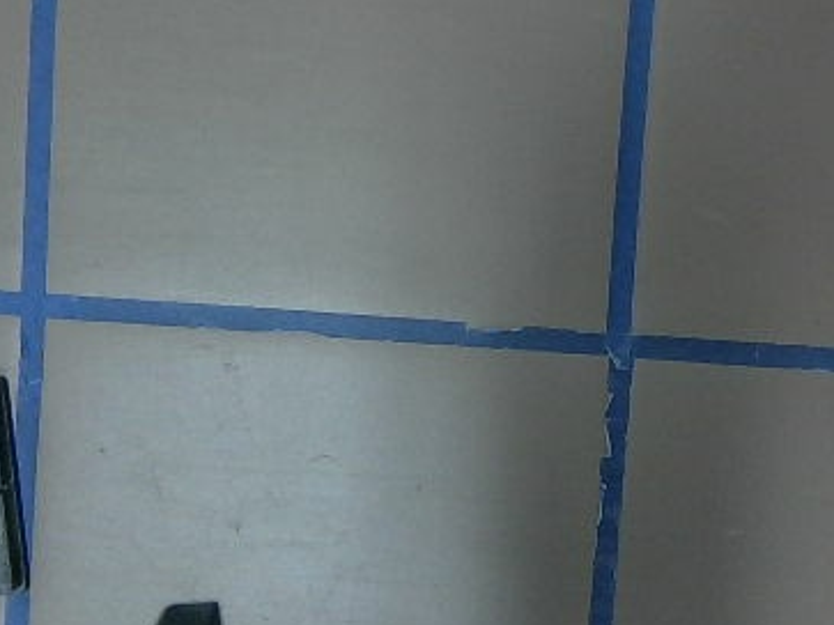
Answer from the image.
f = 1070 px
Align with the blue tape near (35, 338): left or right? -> left
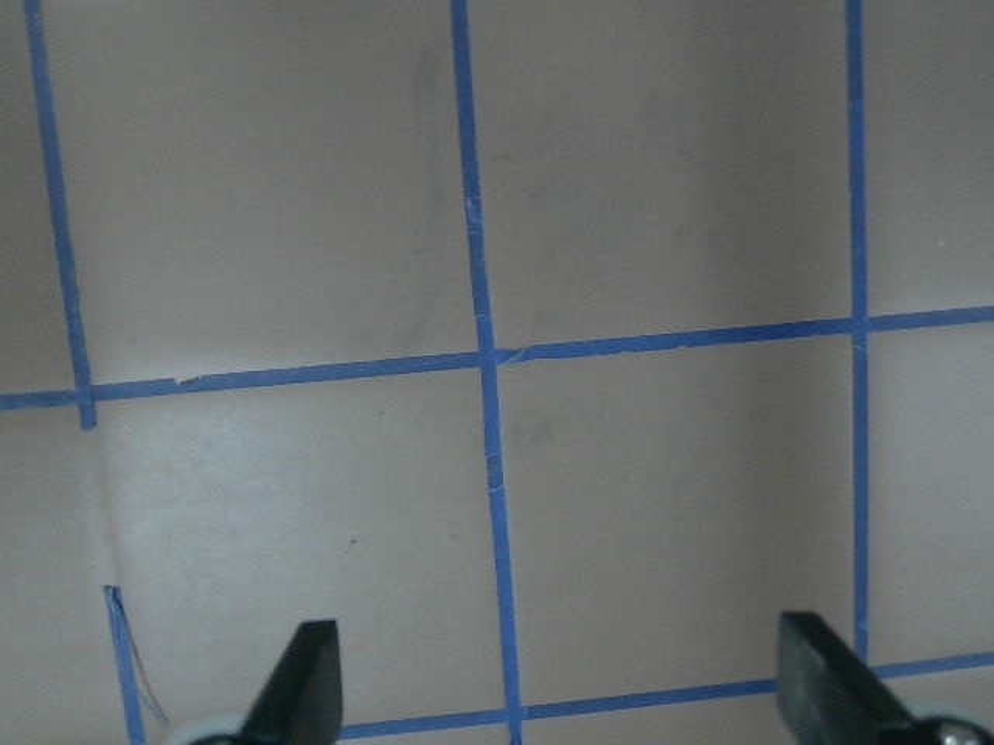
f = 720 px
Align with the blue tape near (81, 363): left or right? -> left
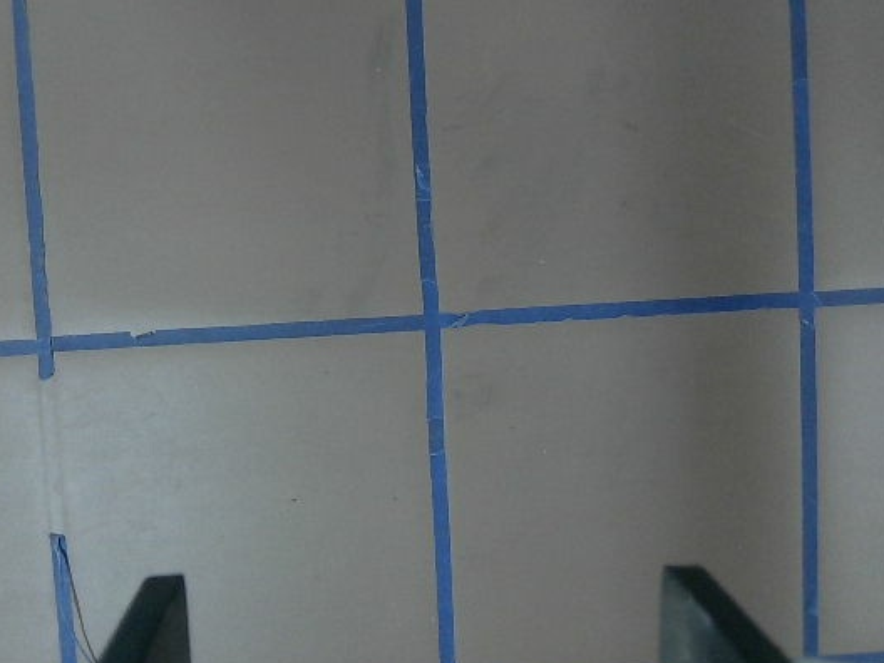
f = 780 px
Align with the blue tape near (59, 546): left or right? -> left
